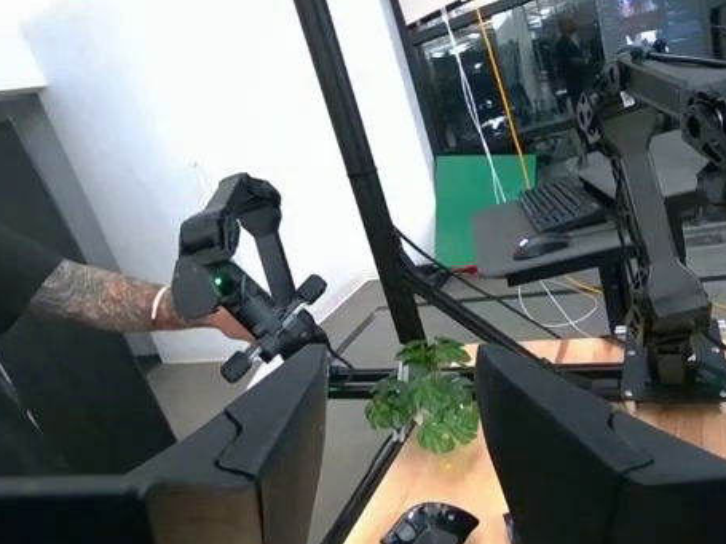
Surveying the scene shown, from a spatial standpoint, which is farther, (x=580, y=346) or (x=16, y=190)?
(x=16, y=190)

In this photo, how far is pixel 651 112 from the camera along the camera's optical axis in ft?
2.020

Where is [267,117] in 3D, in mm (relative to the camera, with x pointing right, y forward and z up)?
(-593, 3202, 961)

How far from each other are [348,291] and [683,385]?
305.5 centimetres

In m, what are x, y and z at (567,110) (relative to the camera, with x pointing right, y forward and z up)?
(1.424, 3.601, 1.123)

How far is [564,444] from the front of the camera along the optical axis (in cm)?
7.0

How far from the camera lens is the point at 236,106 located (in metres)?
3.223

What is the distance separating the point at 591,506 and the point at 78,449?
8.849 ft

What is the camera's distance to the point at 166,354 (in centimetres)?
413.3

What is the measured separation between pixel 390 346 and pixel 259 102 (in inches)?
67.75

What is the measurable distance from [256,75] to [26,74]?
1693mm

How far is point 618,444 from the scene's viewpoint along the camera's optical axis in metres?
0.064

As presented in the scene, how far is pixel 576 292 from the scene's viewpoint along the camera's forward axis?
10.030ft

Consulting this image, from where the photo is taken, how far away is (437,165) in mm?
3651

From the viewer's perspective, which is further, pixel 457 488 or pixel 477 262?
pixel 477 262

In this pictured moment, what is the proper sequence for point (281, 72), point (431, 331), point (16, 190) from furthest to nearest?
point (281, 72) > point (16, 190) > point (431, 331)

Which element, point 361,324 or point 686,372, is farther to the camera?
point 361,324

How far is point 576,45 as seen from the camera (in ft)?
11.328

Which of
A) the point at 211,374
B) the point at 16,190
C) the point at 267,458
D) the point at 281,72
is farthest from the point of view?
the point at 211,374

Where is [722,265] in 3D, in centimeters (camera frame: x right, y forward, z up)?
(200.0, 286.9, 3.5)

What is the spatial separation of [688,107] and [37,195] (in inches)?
106.51

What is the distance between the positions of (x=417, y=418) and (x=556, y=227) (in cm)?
72.1

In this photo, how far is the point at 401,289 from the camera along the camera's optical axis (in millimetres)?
810
